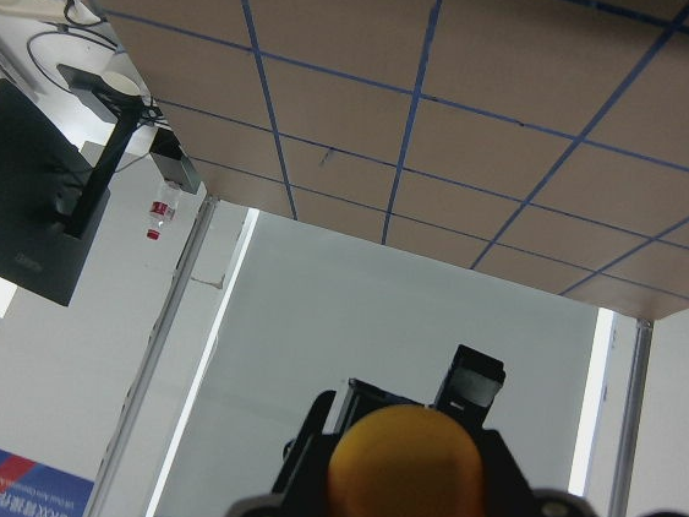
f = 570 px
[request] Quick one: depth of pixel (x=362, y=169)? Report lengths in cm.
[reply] 110.5 centimeters.
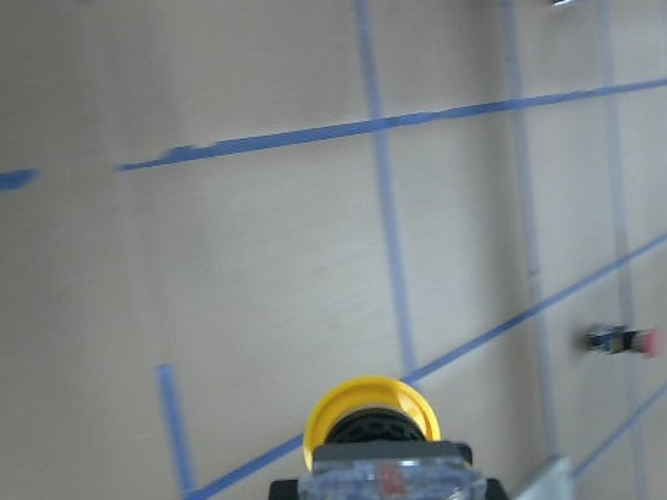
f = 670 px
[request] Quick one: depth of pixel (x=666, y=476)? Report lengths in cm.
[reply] 108.6 centimeters.
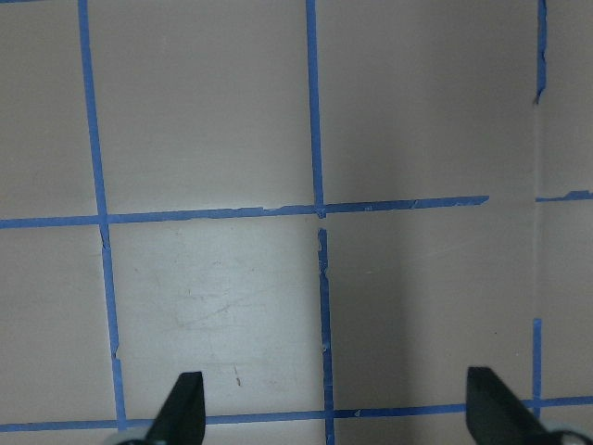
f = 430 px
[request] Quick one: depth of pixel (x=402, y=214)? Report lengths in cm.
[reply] 47.9 centimeters.
